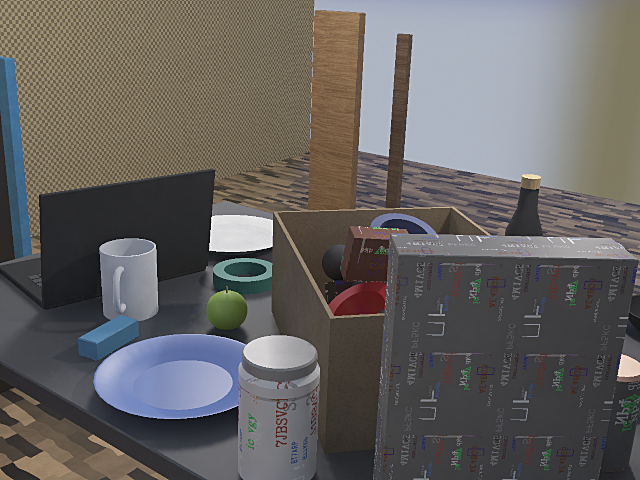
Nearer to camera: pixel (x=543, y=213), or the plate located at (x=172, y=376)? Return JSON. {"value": "plate located at (x=172, y=376)"}
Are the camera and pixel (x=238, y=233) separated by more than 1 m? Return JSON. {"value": true}
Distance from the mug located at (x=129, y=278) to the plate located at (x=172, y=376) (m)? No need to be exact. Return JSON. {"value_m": 0.2}
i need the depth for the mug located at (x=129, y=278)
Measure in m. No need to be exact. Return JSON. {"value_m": 1.2}
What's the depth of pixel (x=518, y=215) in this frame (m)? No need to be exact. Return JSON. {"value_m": 1.2}
